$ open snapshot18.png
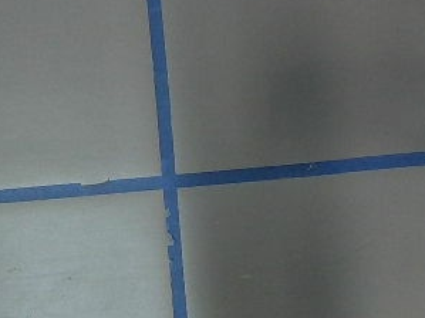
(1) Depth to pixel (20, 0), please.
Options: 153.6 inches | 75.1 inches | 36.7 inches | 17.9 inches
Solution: 17.9 inches
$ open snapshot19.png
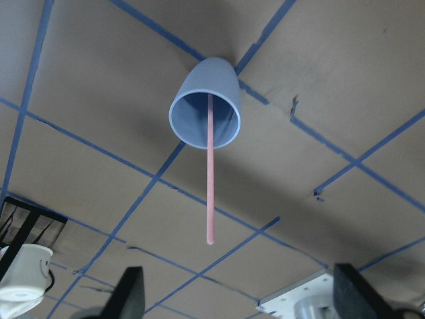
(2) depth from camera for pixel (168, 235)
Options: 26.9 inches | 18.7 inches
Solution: 26.9 inches
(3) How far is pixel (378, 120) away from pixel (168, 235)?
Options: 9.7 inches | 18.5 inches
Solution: 18.5 inches
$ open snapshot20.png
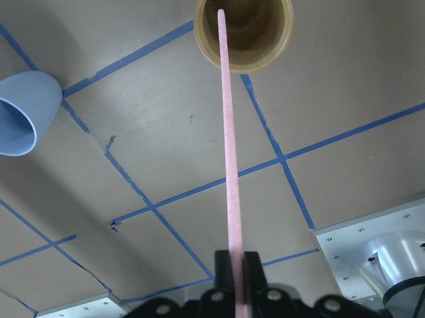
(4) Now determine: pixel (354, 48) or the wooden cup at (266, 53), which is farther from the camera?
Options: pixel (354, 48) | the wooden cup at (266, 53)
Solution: pixel (354, 48)
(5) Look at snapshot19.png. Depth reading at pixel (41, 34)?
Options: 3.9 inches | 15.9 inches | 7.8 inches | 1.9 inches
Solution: 15.9 inches
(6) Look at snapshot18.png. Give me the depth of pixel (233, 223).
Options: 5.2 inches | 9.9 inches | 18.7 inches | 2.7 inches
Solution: 18.7 inches
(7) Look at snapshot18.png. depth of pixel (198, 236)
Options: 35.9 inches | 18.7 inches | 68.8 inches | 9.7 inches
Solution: 18.7 inches
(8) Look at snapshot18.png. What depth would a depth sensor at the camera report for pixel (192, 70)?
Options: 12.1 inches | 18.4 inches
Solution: 18.4 inches
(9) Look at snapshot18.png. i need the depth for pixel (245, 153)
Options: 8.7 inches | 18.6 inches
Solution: 18.6 inches
